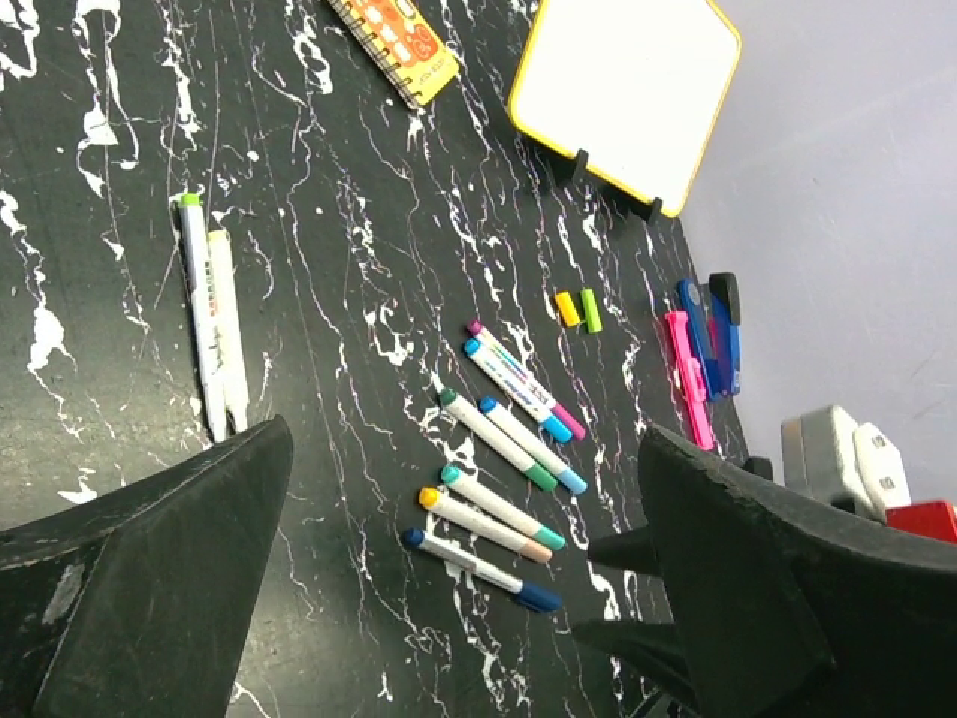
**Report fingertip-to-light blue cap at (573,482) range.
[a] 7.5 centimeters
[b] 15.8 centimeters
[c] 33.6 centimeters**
[c]

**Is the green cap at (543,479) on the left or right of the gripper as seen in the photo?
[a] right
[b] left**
[a]

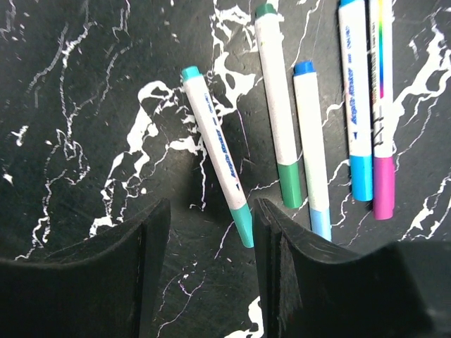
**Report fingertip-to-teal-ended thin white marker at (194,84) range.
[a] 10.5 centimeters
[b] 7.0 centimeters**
[b]

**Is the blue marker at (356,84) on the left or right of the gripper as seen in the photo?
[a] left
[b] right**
[b]

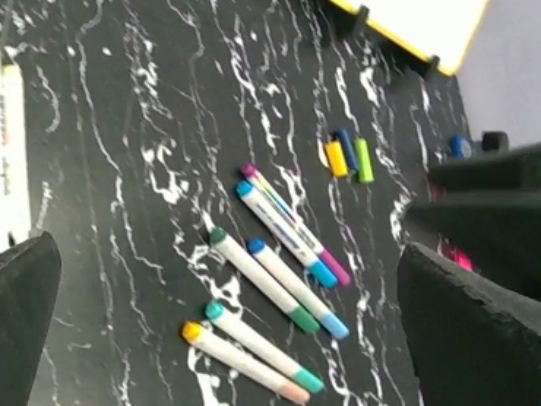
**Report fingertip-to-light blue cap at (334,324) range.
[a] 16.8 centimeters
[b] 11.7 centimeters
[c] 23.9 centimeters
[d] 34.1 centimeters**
[d]

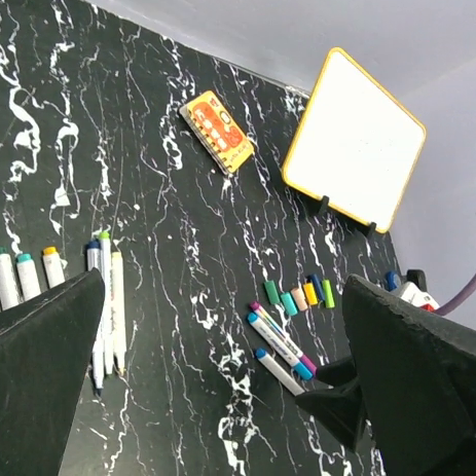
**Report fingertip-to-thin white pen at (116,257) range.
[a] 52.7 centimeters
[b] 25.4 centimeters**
[b]

